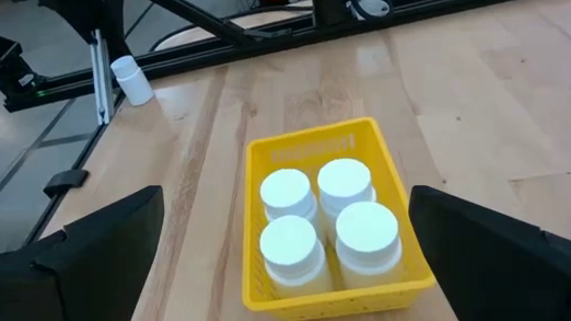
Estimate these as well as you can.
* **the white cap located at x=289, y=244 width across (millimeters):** 34
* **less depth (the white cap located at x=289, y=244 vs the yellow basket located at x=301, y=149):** white cap
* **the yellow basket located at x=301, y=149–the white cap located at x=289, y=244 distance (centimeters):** 11
